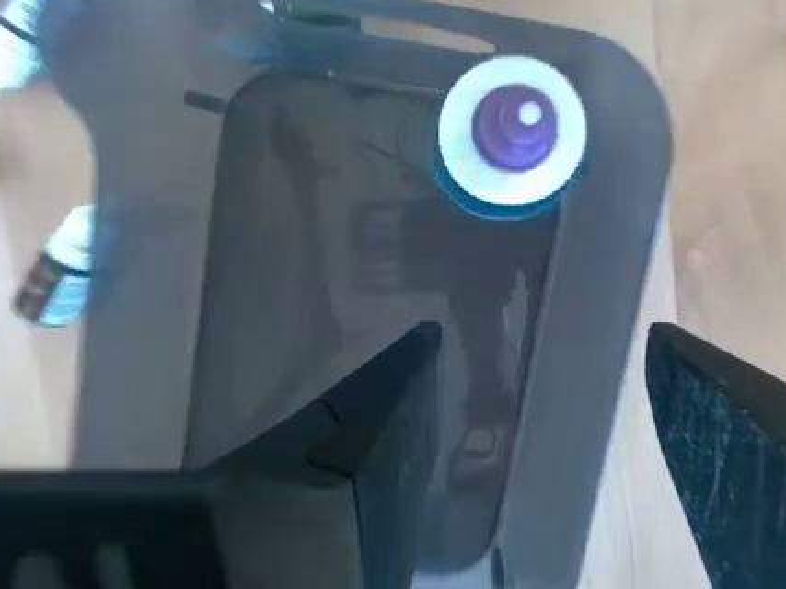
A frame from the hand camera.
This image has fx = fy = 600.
wondering how long the bottle at 50,297 is
I need it in centimeters. Just the number.
3.8

